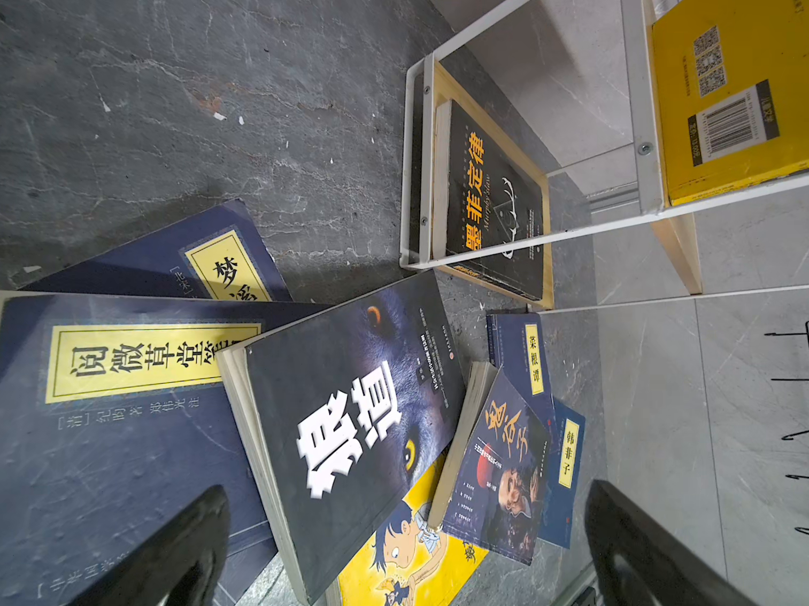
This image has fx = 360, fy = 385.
After releasing the black book at pixel (486, 200), which way in the camera image should the wrist move to get to the dark portrait book at pixel (344, 387), right or left?
Left.
If a sheet were pulled sideways across the picture so it covered the black book at pixel (486, 200) before the dark portrait book at pixel (344, 387), which side would it come from, left or right?
Right.
In a top-to-bottom list of what's in the photo, would the black book at pixel (486, 200) be placed ahead of the dark portrait book at pixel (344, 387)?
Yes.
Sweeping a ruler's edge bottom-to-top across the picture, which object does it meet first, the black book at pixel (486, 200) or the dark portrait book at pixel (344, 387)?
The dark portrait book.
If the camera focused exactly on the black book at pixel (486, 200), would the dark portrait book at pixel (344, 387) be blurred because it lies in front of the focus or behind the focus?
In front of the focus.
